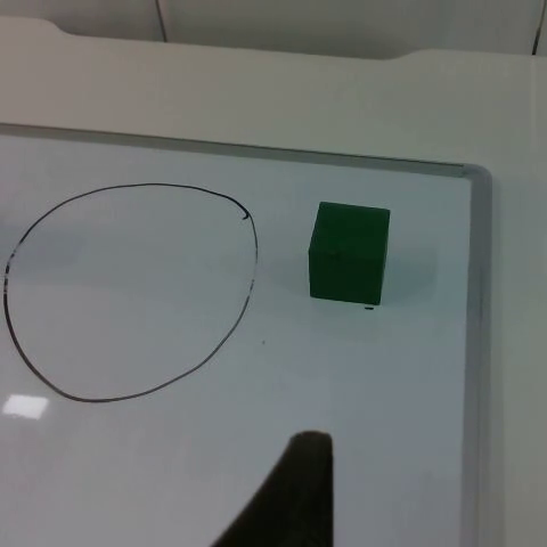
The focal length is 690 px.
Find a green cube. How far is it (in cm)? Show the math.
Pixel: (350, 252)
Edges: (341, 300), (353, 205)
Size in pixels = sqrt((353 - 341)**2 + (300 - 205)**2) = 96 px
Actual size ~ 6.6 cm
Distance = focal length * actual size / size in pixels = 690 * 6.6 / 96 = 47.4 cm
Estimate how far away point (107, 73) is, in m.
0.679
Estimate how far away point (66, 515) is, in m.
0.381
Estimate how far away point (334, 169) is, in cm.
57.9
